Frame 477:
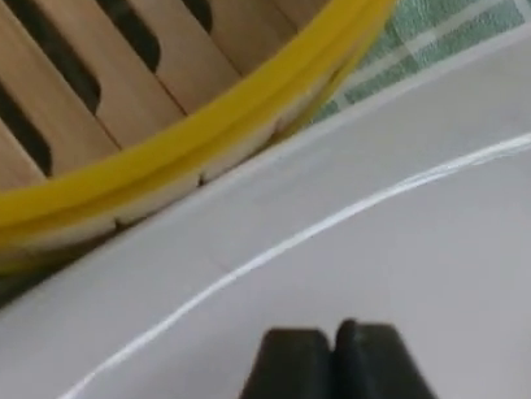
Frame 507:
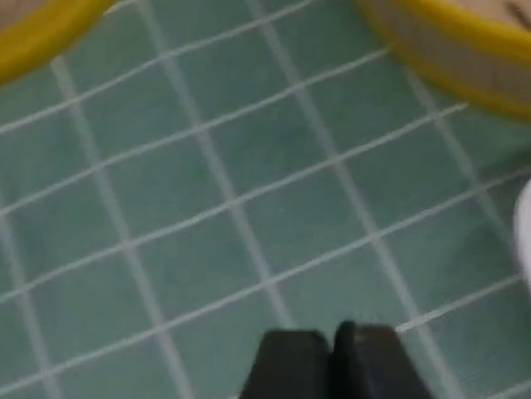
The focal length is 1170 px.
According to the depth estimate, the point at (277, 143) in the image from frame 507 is 0.519 meters from the camera.
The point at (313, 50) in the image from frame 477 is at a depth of 0.188 meters.
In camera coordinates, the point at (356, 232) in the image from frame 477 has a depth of 0.246 meters.
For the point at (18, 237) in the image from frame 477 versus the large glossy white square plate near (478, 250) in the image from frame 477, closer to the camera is the point at (18, 237) in the image from frame 477.
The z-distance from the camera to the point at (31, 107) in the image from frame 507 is 0.546 meters.
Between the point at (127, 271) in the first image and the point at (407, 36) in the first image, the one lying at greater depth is the point at (407, 36) in the first image.
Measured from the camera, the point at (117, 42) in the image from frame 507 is 0.553 meters away.
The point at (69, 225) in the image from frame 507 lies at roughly 0.519 meters from the camera.
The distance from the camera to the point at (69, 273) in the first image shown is 0.228 meters.
